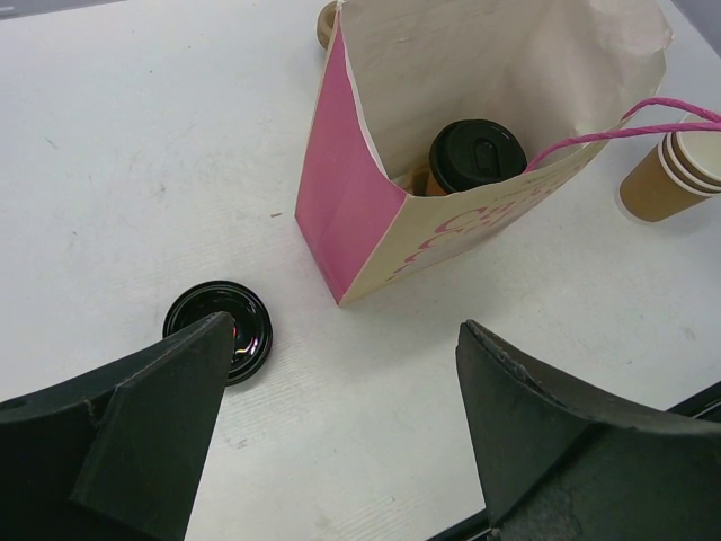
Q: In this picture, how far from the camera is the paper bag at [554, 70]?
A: 0.341 meters or so.
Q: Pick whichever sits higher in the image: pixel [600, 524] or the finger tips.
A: The finger tips are higher in the image.
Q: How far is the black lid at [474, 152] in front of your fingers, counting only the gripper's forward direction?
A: 0.251 meters.
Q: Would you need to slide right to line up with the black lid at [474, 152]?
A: Yes
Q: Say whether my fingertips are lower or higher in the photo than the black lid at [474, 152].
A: The fingertips are lower in the photo.
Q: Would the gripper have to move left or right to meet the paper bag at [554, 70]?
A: From what I can see, right.
